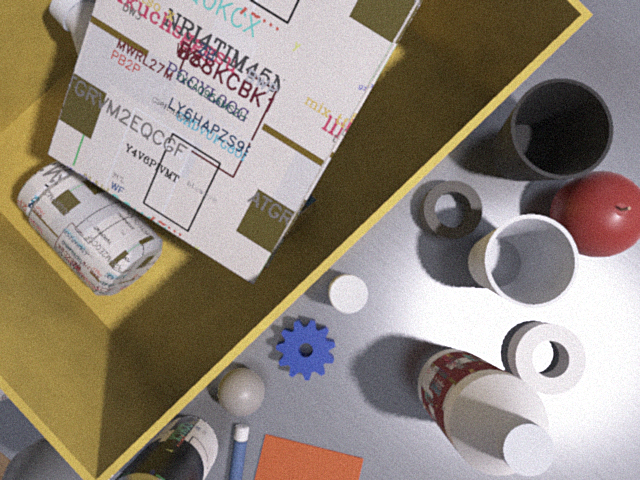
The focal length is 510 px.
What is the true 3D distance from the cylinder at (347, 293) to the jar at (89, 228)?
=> roughly 0.209 metres
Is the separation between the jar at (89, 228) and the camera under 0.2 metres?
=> no
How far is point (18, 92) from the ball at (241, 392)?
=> roughly 0.323 metres
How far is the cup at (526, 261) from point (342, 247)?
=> roughly 0.232 metres
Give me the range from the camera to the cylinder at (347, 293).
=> roughly 0.415 metres
